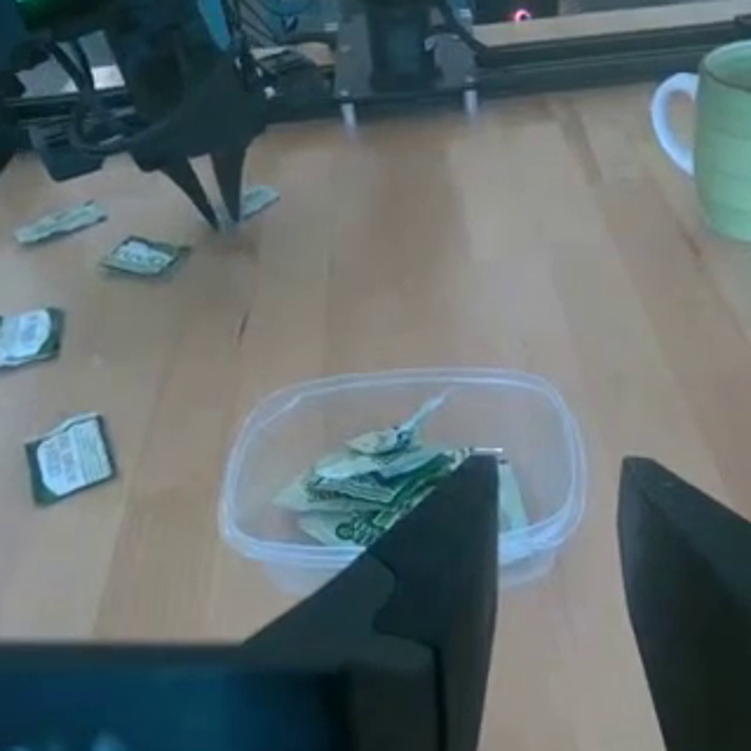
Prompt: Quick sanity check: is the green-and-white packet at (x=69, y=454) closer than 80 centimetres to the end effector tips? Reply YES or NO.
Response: YES

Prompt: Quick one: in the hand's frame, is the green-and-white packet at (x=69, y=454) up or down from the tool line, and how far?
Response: 11.5 centimetres down

